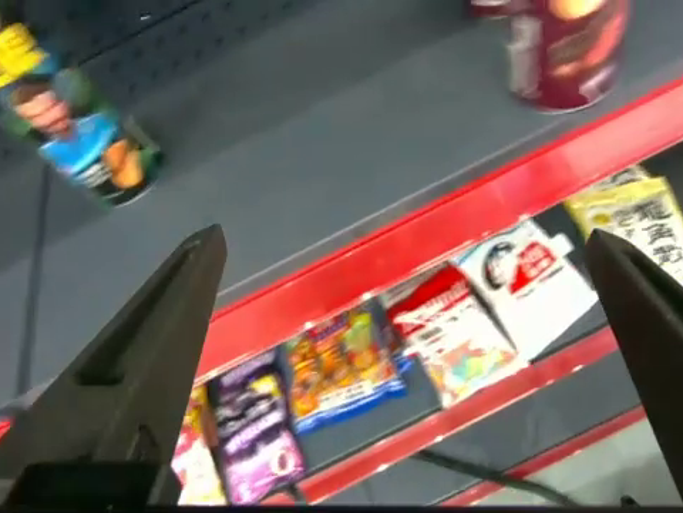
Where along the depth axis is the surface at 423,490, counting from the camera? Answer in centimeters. 93.0
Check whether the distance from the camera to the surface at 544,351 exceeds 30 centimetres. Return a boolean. True
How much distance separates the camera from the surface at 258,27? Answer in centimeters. 47.5
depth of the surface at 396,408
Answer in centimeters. 63.2
